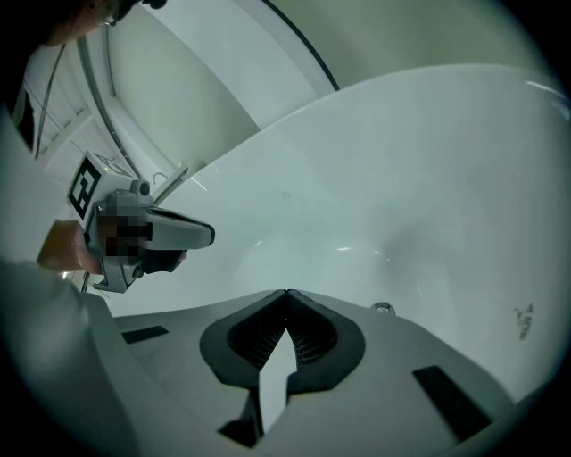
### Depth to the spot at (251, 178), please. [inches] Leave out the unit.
15.9

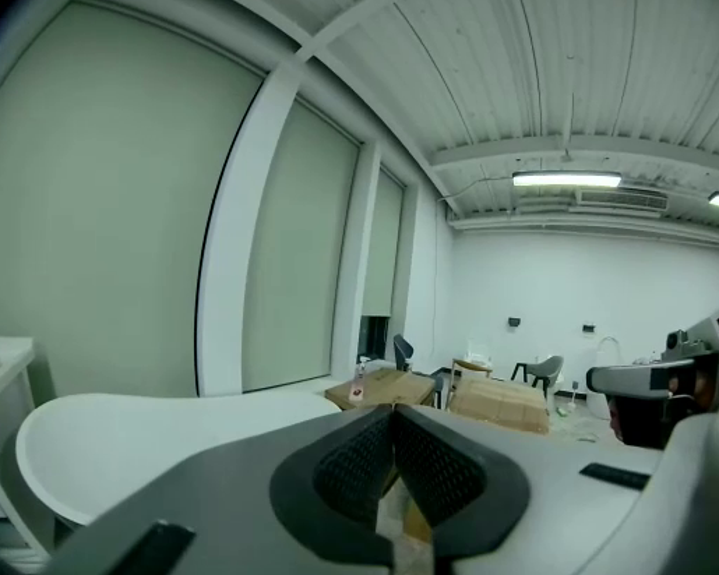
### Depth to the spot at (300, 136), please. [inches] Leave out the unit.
58.2

